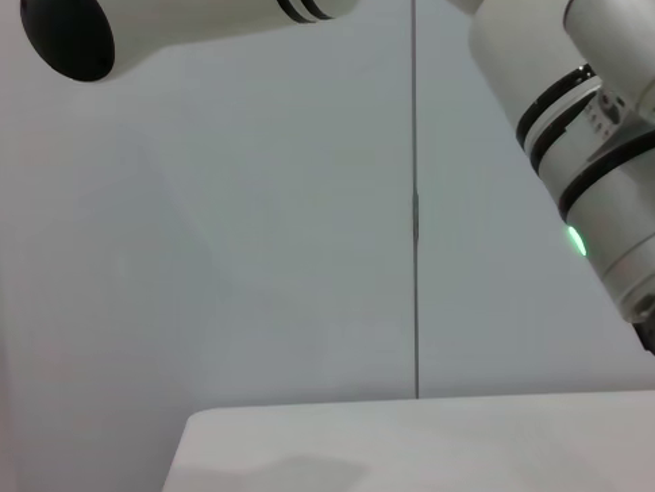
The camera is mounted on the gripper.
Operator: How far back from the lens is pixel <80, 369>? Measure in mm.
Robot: around 797mm
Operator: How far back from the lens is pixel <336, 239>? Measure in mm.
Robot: around 782mm
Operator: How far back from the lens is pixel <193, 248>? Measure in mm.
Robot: around 780mm
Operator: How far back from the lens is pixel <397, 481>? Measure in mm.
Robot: around 626mm
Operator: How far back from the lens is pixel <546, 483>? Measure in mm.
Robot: around 623mm
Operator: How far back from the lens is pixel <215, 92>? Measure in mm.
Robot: around 754mm
